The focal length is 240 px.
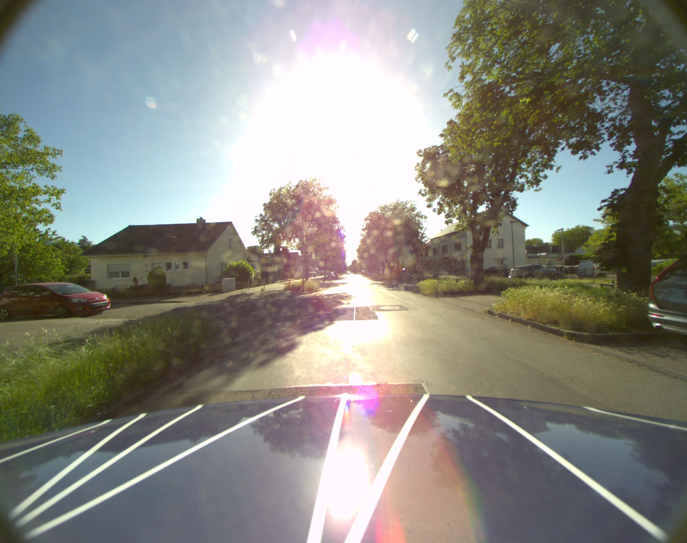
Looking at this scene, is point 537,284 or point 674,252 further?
point 674,252

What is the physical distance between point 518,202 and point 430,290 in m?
6.09

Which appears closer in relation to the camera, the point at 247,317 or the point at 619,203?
the point at 619,203

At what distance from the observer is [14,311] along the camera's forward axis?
32.6ft

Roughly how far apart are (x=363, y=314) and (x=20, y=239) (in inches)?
529

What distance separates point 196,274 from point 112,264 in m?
7.63

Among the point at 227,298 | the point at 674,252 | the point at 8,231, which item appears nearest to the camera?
the point at 8,231

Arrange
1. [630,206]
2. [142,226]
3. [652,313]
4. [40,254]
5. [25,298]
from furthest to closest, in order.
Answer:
[142,226]
[40,254]
[25,298]
[630,206]
[652,313]

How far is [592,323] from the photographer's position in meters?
5.13

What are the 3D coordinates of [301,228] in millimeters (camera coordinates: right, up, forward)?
(-4026, 4233, 22494)

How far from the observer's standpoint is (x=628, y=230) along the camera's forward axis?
19.8 ft

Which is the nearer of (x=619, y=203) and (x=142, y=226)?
(x=619, y=203)

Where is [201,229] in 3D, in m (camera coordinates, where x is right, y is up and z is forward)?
(-14.60, 4.52, 24.61)

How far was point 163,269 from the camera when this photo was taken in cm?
2175

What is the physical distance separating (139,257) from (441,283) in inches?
1006

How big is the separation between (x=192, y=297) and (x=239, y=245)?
12.0 metres

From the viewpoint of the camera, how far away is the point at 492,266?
36.4m

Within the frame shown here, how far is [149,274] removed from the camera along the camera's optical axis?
714 inches

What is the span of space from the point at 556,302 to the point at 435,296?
7249mm

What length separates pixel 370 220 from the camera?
3464cm

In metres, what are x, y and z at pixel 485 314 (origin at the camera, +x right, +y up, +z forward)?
(4.49, -1.27, 7.70)

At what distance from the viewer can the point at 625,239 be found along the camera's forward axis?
5.98m

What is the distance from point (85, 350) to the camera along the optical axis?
4.56m
